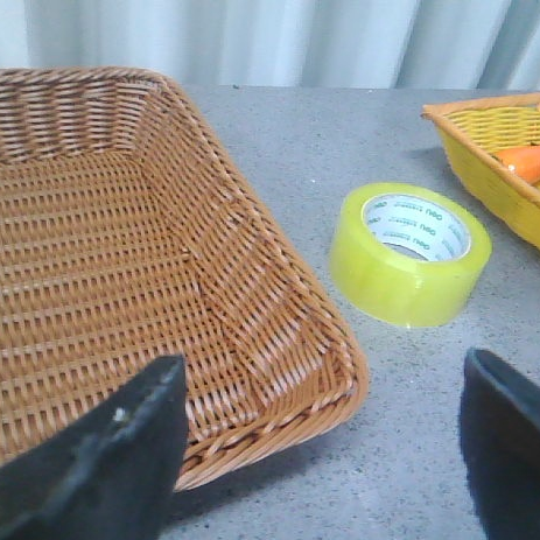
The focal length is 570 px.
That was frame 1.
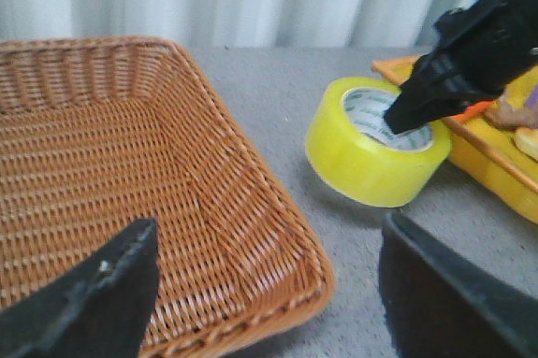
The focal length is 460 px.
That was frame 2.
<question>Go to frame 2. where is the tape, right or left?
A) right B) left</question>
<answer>A) right</answer>
